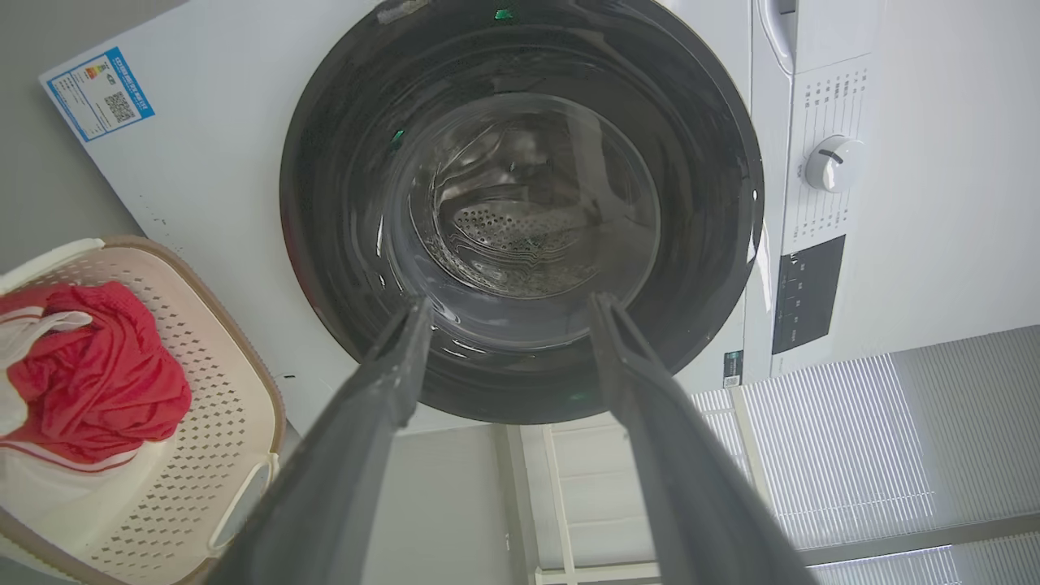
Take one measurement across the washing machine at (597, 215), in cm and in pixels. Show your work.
True size ~ 86.5 cm
Edges: (134, 215), (855, 215)
Size in pixels = 855 - 134 = 721 px
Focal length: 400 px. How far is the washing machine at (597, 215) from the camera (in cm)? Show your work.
Distance from the camera = focal length * true size / size in pixels = 400 * 86.5 / 721 = 48.0 cm
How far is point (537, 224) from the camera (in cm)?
50.1
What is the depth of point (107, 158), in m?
0.437
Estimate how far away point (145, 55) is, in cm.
37.8
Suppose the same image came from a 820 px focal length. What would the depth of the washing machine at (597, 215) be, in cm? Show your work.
Distance from the camera = focal length * true size / size in pixels = 820 * 86.5 / 721 = 98.4 cm
